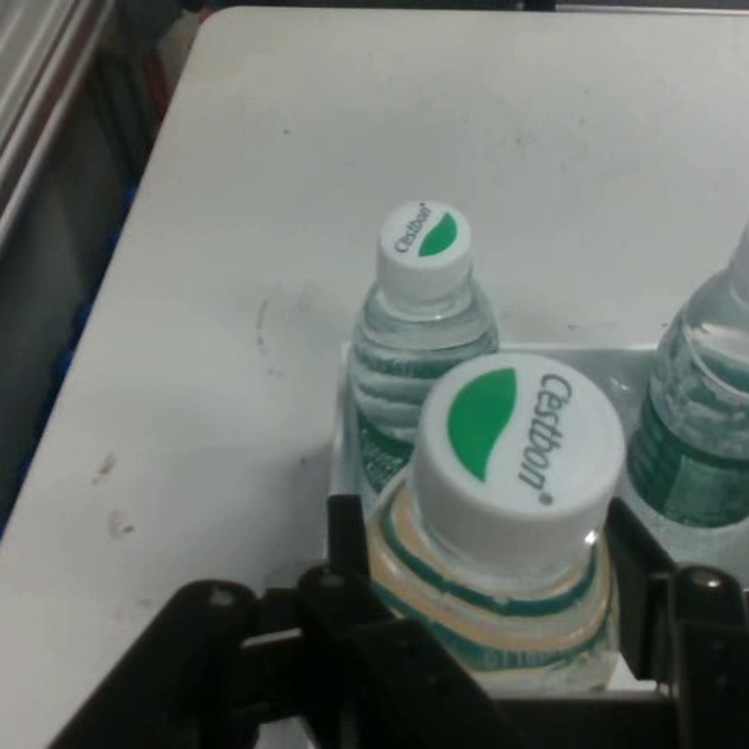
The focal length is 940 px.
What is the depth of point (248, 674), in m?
0.129
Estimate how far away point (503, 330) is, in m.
0.532
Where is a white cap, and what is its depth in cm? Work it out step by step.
Location: (517, 459)
Edges: (495, 569), (539, 356)
Size in the image = √((539 − 495)² + (569 − 356)²) = 217 px
Physical size ≈ 3.7 cm
Depth = focal length × physical size / size in the image = 940 × 3.7 / 217 = 16.0 cm
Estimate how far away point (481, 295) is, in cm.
35.2
